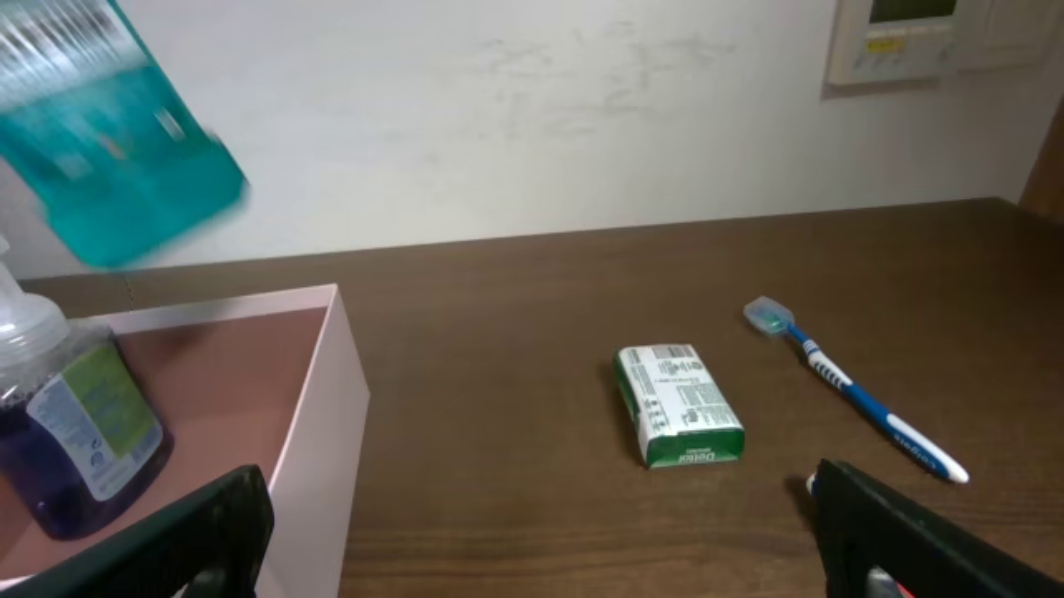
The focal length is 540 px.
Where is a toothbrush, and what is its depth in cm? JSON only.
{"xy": [770, 316], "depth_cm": 42.1}
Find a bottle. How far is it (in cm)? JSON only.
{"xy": [87, 441], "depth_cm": 29.0}
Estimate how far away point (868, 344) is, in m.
0.40
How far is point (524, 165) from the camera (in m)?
0.59
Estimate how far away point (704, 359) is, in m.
0.40
